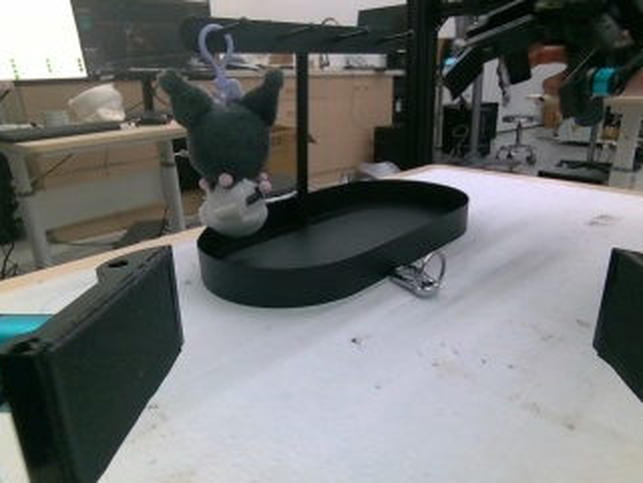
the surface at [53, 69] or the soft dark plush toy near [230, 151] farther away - the surface at [53, 69]
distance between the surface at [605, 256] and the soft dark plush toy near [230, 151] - 329 mm
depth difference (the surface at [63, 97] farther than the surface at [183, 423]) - 1909 mm
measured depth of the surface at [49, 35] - 1472 mm
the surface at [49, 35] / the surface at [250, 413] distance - 1706 mm
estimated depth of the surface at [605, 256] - 366 mm
